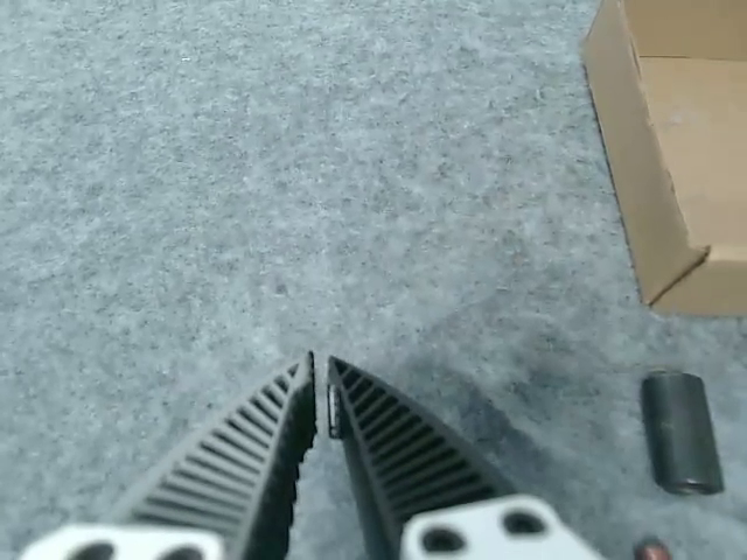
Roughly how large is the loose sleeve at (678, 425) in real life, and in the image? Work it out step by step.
True size ≈ 3.8 cm
Endpoints: (668, 371), (691, 493)
Size in pixels = √((691 − 668)² + (493 − 371)²) = 124 px
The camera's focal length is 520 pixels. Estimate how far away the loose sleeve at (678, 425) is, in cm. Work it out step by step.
Depth = focal length × true size ÷ size in pixels = 520 × 3.8 ÷ 124 = 15.9 cm
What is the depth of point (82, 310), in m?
0.203
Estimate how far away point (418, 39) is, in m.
0.281
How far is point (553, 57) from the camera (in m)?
0.271
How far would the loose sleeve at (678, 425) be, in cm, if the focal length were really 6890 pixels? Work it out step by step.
Depth = focal length × true size ÷ size in pixels = 6890 × 3.8 ÷ 124 = 211.1 cm
